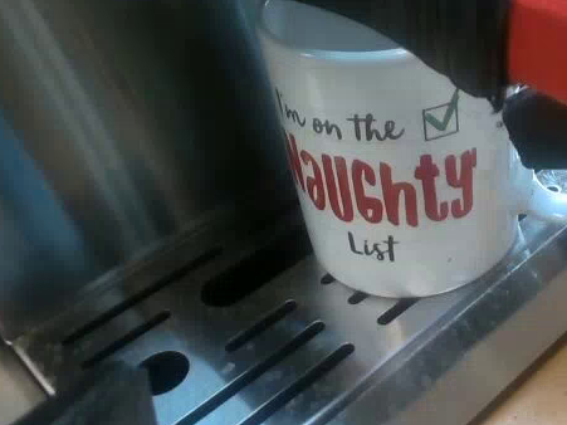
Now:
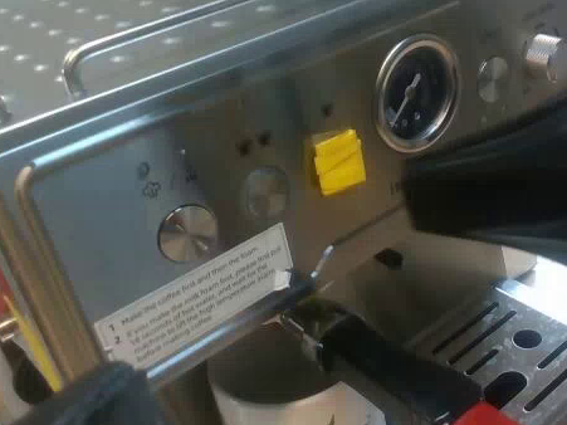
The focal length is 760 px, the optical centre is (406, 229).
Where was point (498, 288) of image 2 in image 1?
hidden
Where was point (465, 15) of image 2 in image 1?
out of view
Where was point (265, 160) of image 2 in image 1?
out of view
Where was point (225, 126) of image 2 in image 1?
out of view
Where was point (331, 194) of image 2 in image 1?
out of view
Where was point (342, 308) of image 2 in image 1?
out of view
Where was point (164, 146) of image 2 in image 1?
out of view
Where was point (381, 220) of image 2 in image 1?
out of view
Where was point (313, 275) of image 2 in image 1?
out of view
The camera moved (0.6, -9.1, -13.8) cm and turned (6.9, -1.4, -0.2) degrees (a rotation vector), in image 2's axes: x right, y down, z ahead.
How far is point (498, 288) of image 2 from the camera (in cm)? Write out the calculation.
Match in image 1: hidden, so can't triangulate
Depth ≈ 55.0 cm
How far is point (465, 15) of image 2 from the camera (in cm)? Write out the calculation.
Match in image 1: out of view, so can't triangulate
Depth ≈ 29.6 cm
